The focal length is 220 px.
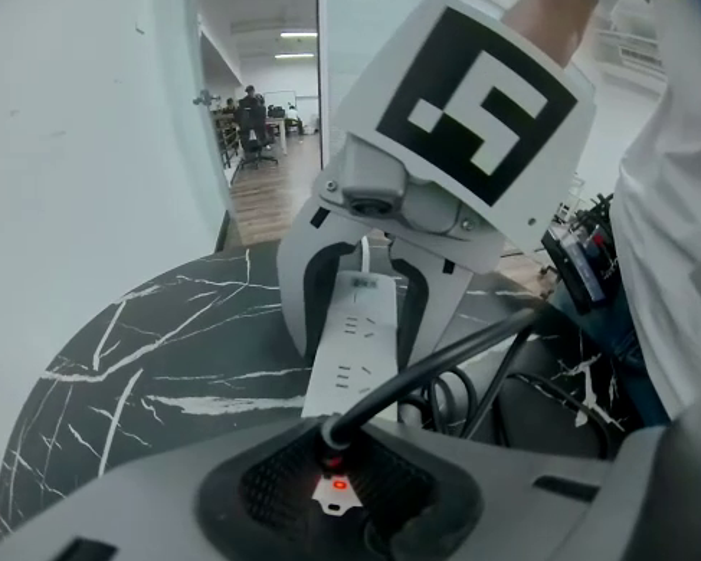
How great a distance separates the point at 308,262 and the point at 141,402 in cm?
18.0

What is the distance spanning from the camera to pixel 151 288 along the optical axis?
213mm

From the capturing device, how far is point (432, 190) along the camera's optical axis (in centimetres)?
9.3

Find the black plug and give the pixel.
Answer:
(330,443)

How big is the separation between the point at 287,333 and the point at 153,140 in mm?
1079

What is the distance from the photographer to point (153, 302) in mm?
195

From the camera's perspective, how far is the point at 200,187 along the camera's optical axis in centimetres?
117.7

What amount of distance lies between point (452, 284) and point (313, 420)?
0.346 feet

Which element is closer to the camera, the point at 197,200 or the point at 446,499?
the point at 446,499

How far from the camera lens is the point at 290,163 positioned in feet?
10.946

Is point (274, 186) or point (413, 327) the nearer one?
point (413, 327)

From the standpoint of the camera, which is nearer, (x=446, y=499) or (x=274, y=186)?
(x=446, y=499)

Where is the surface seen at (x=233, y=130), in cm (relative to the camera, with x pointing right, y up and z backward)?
(-182.0, 255.6, -299.3)

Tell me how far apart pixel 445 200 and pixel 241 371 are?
176 mm

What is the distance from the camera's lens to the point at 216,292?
0.213 meters

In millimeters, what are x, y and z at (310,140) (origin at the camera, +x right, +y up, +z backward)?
(-731, 2803, -3975)

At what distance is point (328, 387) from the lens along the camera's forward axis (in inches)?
4.63

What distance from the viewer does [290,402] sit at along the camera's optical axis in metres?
0.134
